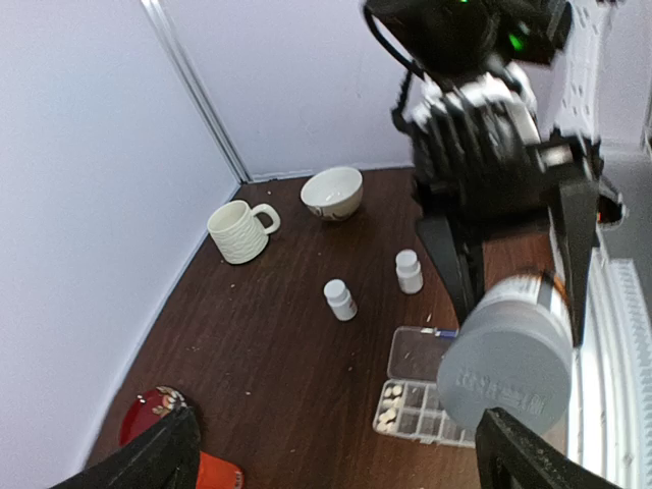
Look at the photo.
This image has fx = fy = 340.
Tool tip moves 400 millimetres along its heading. Still short of the lid at (418, 351) afterwards? Write 1 for yes and 0 for no. -> 0
Say whether the arm needs to shift left or right to align with the lid at (418, 351). Tell me briefly. -> From what I can see, right.
left/right distance from the fingertips to the bottle at (340, 301)
[mm] Tell me briefly. -> 3 millimetres right to line up with the bottle at (340, 301).
How far is the bottle at (340, 301) in front of your fingers, counting only the gripper's forward direction in mm? Tell me briefly. -> 329 millimetres in the pointing direction.
